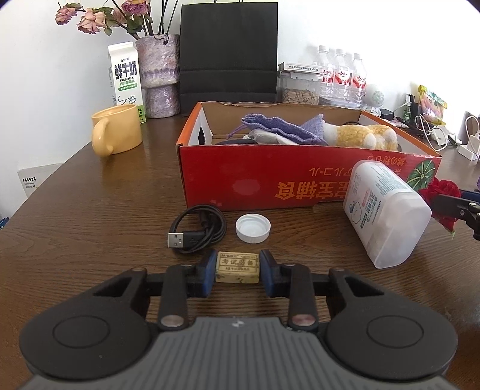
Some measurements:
Q: If a vertical line swept across the image from right to left, which would it hit last: the white bottle cap at x=253, y=227 or the yellow mug?
A. the white bottle cap B. the yellow mug
A: B
Q: Is pulling the white bottle cap at x=253, y=227 to the right in the photo a way to move it away from the yellow mug?
A. no B. yes
A: B
Q: Is the statement that the white plastic container at x=387, y=211 outsizes the white bottle cap at x=253, y=227 in real life untrue?
A. yes B. no
A: B
Q: Sliding a ruler held flat across the picture from its top edge downward, which of the white bottle cap at x=253, y=227 or the purple knitted pouch does the ruler reach first?
A. the white bottle cap B. the purple knitted pouch
A: B
Q: Assuming identical actual sizes, which would cover fewer pixels: the white bottle cap at x=253, y=227 or the yellow mug?
A. the yellow mug B. the white bottle cap
A: A
Q: If a point cloud filter discards everything beyond a cutoff distance, which of the white bottle cap at x=253, y=227 or the yellow mug could survive while the other is cut?
A. the yellow mug B. the white bottle cap
A: B
